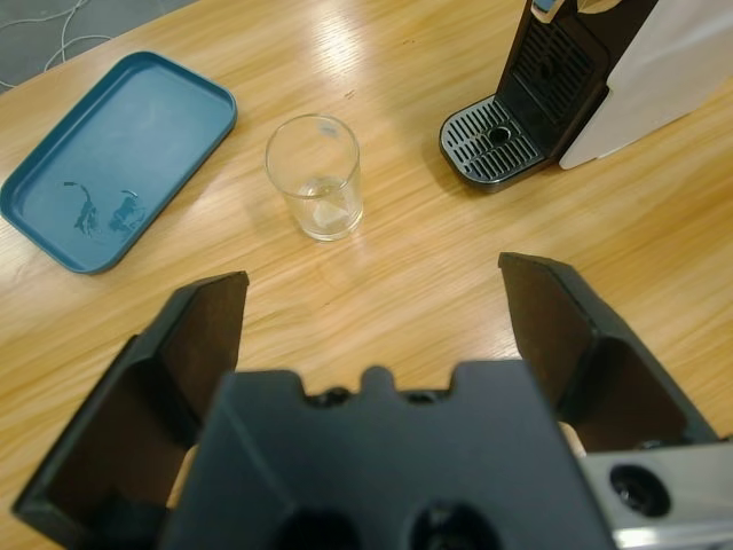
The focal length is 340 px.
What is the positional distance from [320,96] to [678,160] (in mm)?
371

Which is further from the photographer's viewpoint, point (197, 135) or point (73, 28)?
point (73, 28)

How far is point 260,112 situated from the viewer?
36.7 cm

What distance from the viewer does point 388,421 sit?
0.049 m

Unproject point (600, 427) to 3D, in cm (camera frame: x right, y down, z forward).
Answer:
(5.2, 3.0, 7.7)

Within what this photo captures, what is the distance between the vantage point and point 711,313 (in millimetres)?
292

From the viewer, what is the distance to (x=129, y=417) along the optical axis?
6.8 centimetres

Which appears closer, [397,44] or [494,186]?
[494,186]

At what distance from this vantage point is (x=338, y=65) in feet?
1.240

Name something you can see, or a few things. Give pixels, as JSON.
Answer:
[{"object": "clear glass tumbler", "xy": [316, 178]}]

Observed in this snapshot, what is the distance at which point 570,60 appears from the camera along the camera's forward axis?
237 millimetres

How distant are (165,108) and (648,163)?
0.507m

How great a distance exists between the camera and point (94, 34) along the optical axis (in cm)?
141.5

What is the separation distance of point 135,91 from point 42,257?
0.680ft

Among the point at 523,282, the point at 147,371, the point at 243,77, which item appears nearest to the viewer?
the point at 147,371

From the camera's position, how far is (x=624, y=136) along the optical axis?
12.35 inches

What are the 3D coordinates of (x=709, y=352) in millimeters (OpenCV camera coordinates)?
(286, 47, 284)

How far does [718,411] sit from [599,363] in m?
0.317
